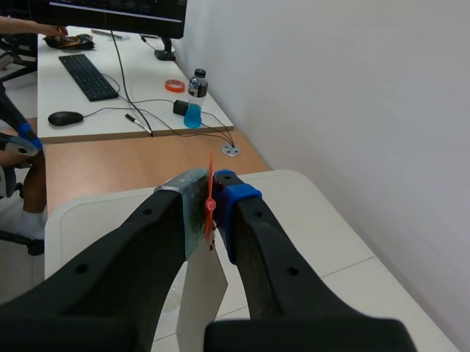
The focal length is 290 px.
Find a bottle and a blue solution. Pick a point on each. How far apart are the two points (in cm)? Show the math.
Bottle: at (198, 86), depth ≈ 102.0 cm
Blue solution: at (193, 120), depth ≈ 112.8 cm
Offset across the image ≈ 10.9 cm
Depth offset = 112.8 − 102.0 = 10.8 cm
Distance = √(offset across the image² + depth offset²) = √(10.9² + 10.8²) = 15.3 cm
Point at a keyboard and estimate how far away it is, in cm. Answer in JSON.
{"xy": [93, 84], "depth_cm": 116.8}
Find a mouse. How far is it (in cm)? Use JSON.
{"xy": [62, 117], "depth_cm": 95.0}
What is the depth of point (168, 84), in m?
1.33
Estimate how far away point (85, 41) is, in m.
1.42
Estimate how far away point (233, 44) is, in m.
1.16
